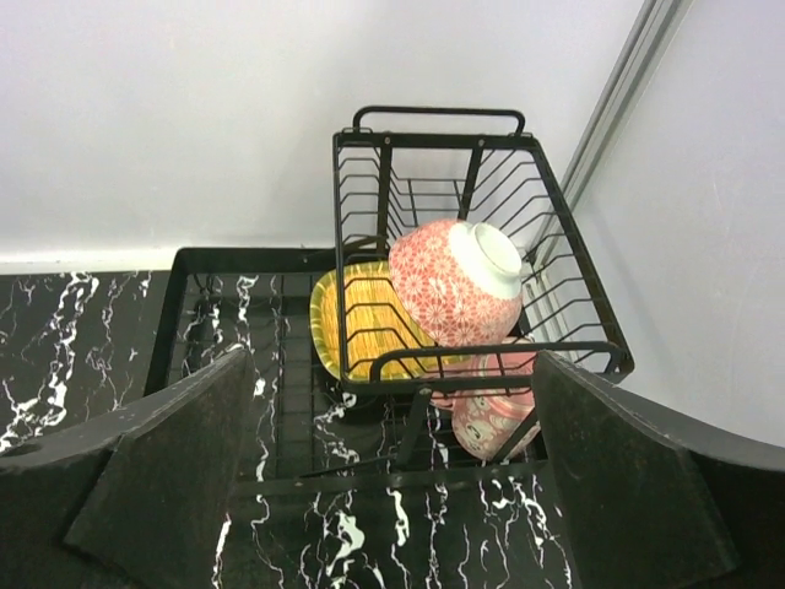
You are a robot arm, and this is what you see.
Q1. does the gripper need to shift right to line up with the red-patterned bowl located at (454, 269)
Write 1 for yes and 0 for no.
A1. 1

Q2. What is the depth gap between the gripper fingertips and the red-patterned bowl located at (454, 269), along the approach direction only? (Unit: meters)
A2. 0.145 meters

